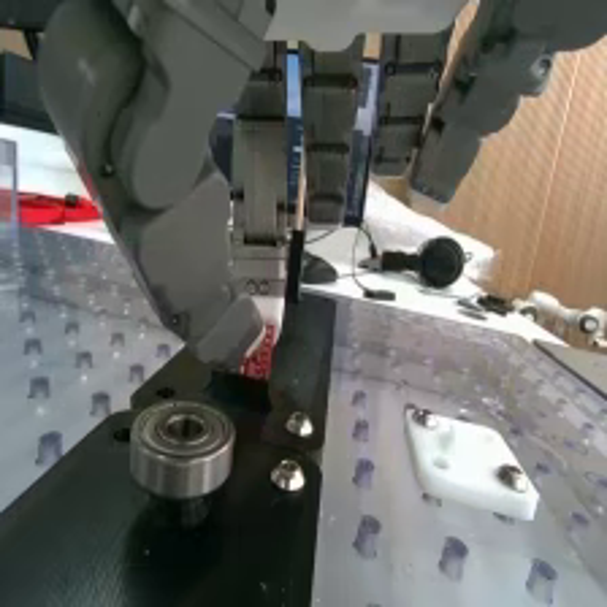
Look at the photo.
[INFO] the shiny metal bearing at <180, 451> span across: 2 cm
